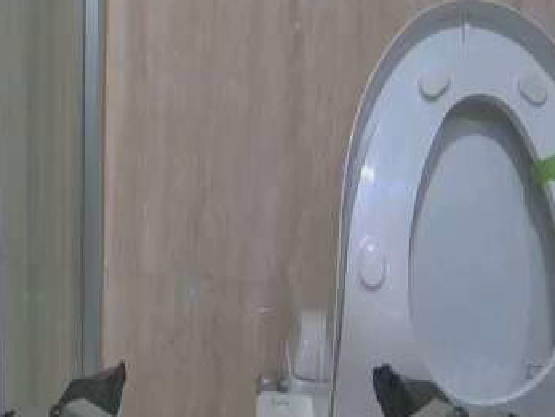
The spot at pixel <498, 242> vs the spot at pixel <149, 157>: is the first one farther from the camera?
no
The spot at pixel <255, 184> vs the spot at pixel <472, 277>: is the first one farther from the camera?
yes
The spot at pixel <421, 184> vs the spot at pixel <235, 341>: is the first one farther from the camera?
no
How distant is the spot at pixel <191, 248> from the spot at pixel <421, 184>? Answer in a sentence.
I get 47.2cm.
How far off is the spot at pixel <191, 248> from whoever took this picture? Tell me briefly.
Depth: 100.2cm.
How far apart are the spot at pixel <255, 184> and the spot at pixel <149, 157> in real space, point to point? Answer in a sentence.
It's about 20.7cm.
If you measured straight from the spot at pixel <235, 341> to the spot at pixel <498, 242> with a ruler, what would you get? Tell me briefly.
approx 50.1cm
